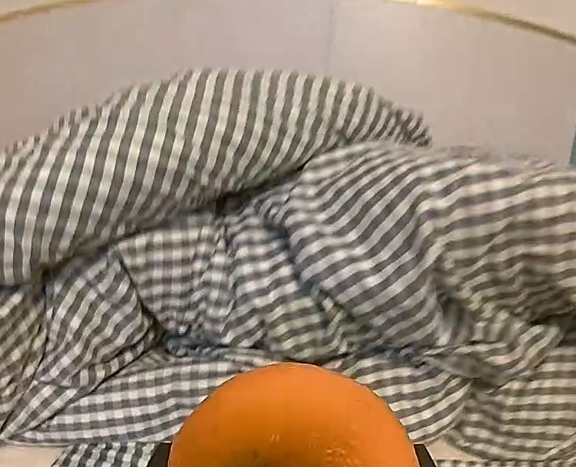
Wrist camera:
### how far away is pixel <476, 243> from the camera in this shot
15.8 inches or so.

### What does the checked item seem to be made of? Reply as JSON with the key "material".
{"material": "fabric"}

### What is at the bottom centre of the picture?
It is a smooth, rounded orange object, partly cut off by the bottom edge.

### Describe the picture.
Rumpled checked bedding lies in front of a pale, curved panel with a gold-coloured edge, with a rounded orange object in the foreground.

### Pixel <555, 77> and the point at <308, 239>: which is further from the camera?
Pixel <555, 77> is deeper.

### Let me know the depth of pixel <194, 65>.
Somewhere near 47.6 inches.

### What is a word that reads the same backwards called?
It is called a palindrome.

